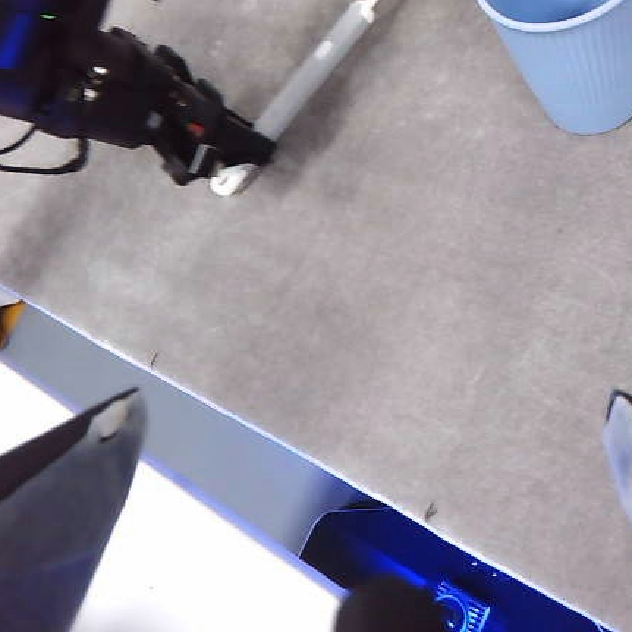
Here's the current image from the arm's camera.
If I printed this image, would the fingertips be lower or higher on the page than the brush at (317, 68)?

lower

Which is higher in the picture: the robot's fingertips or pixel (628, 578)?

the robot's fingertips

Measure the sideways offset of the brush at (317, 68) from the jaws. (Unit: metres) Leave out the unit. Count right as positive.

-0.043

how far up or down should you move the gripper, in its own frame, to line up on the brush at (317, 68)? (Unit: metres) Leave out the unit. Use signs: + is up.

0.042

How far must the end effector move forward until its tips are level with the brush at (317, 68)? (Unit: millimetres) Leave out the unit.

372

